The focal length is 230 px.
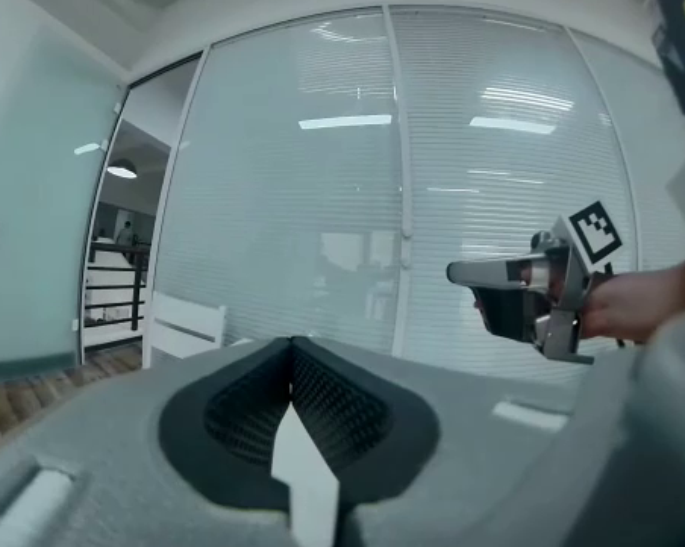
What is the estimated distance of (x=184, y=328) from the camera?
2.528 ft

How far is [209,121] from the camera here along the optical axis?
2.771 ft

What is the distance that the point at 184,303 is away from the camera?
770 millimetres

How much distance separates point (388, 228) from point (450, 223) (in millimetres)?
214

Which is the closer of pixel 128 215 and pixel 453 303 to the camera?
pixel 453 303

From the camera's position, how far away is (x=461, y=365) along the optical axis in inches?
30.02

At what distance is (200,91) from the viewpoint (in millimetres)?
846

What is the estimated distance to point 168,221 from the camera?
88.1 centimetres

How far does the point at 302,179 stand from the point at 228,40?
3.830ft

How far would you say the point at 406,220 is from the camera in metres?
0.761

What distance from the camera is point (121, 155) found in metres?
1.462

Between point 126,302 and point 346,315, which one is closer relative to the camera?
point 346,315

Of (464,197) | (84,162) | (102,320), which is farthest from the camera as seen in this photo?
(102,320)

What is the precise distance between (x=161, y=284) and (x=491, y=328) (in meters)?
1.216

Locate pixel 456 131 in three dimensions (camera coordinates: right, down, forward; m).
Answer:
(0.457, -0.508, 0.737)

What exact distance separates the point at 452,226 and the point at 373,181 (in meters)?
0.315

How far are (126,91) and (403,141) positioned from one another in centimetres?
220.5

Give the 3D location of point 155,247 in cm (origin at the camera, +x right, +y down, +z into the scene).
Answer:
(-91.5, -9.2, 88.9)

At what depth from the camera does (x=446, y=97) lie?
2.404 ft

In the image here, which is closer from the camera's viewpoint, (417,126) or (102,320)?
(417,126)

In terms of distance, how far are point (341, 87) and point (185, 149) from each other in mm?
837

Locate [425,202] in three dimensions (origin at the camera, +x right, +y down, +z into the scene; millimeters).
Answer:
(292, -236, 763)

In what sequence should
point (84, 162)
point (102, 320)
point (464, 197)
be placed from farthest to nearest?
point (102, 320) > point (84, 162) > point (464, 197)
